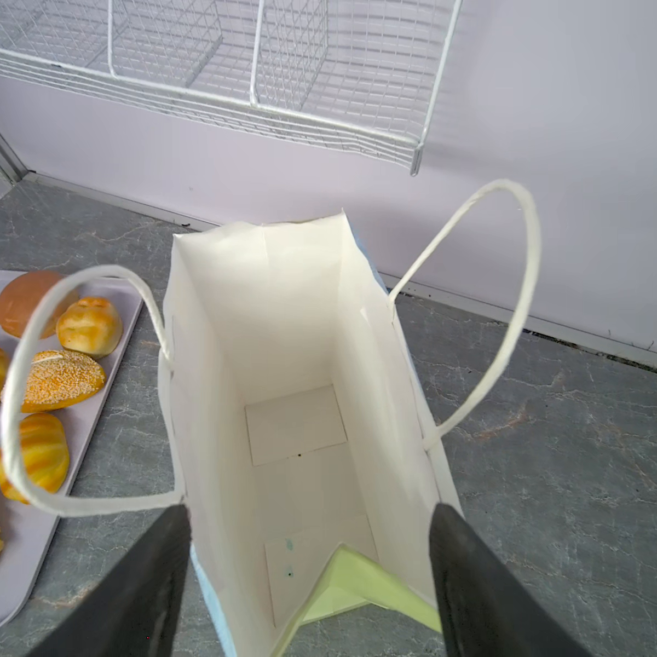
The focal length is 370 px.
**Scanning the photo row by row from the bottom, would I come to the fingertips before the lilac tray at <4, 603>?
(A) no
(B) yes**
(A)

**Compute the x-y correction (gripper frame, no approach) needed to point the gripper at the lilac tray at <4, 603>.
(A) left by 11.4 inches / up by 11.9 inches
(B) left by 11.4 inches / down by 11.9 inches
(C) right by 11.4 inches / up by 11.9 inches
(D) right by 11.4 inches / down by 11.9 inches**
(B)

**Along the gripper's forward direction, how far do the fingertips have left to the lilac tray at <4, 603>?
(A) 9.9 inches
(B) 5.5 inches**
(B)

